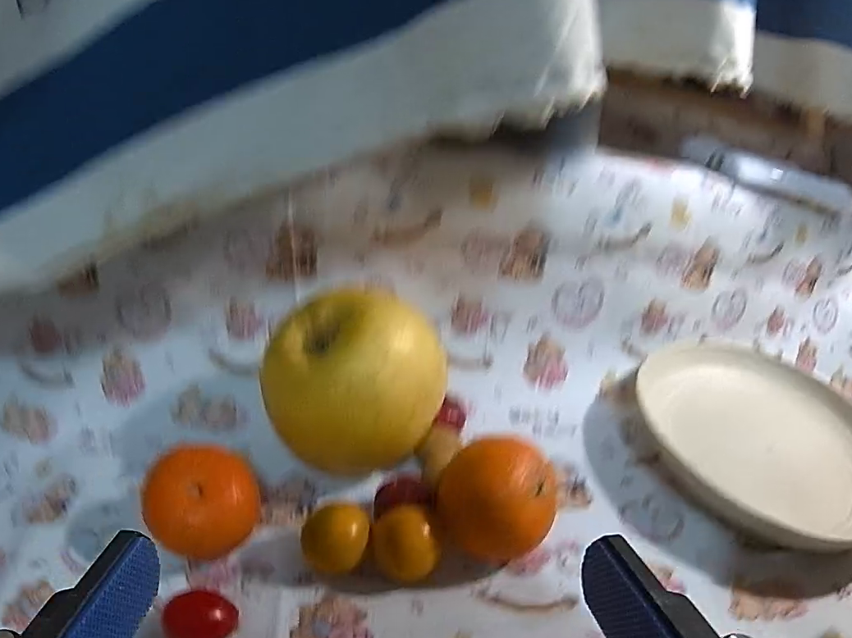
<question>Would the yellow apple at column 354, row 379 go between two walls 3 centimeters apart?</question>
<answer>no</answer>
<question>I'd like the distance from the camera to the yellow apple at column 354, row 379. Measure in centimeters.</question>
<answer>19.9 centimeters</answer>
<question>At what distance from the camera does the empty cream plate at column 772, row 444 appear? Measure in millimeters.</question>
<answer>232 millimeters</answer>
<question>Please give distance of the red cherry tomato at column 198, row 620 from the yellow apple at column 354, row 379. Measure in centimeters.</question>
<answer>10.9 centimeters</answer>
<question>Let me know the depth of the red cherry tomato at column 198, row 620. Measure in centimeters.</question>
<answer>15.6 centimeters</answer>
